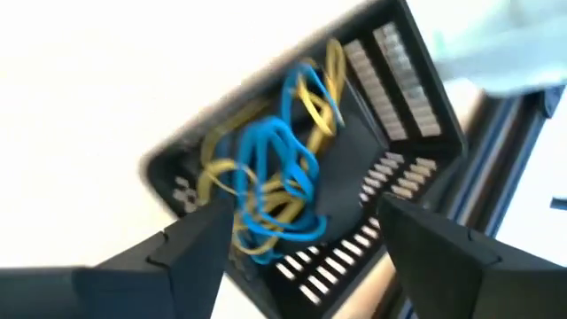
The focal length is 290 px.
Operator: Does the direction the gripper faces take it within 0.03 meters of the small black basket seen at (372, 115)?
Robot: No.
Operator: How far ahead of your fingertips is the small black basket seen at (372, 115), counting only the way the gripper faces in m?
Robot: About 0.111 meters.
